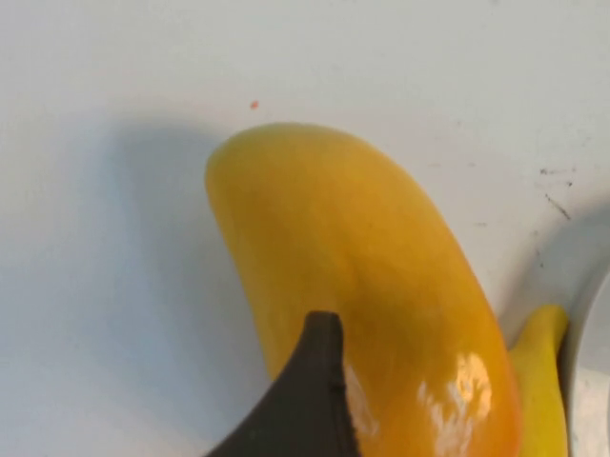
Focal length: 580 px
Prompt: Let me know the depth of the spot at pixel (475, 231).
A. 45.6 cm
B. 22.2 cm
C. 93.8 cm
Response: B.

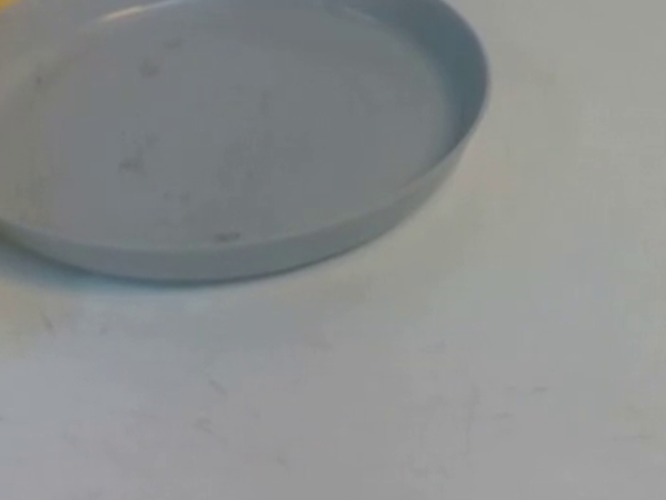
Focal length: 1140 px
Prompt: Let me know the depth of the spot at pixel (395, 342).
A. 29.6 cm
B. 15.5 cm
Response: A.

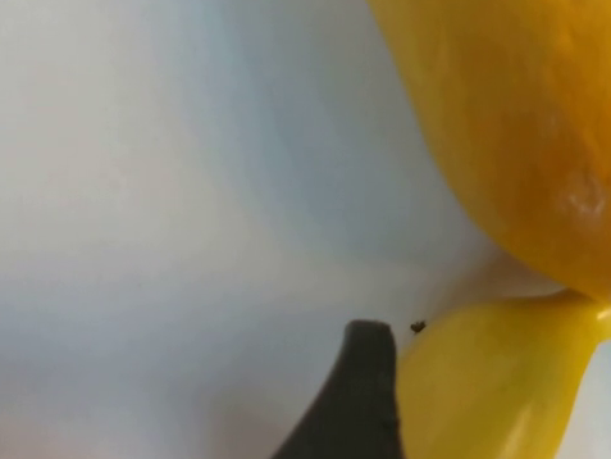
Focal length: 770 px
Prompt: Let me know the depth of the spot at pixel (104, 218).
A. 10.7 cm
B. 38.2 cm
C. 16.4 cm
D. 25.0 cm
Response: C.

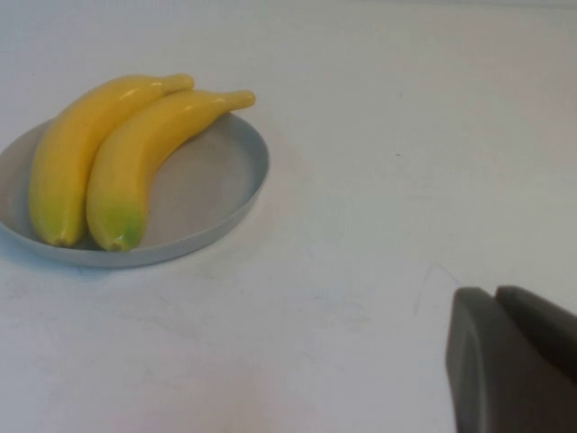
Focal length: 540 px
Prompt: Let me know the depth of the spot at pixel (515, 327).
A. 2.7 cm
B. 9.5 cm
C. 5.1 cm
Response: B.

